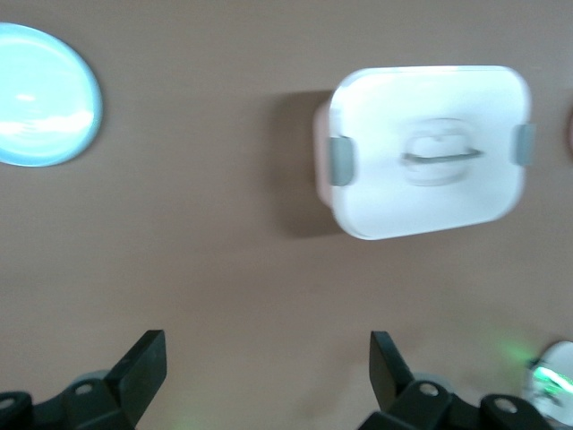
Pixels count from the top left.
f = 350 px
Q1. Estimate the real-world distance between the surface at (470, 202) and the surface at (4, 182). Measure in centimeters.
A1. 70.1 cm

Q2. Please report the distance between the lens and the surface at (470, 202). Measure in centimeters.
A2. It's roughly 54.5 cm from the lens.

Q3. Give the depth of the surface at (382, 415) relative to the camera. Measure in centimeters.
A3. The depth is 8.6 cm.

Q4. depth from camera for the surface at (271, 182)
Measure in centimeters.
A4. 60.7 cm.

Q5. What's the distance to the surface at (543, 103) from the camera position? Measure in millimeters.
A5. I'd say 733 mm.

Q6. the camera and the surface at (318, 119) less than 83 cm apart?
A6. yes

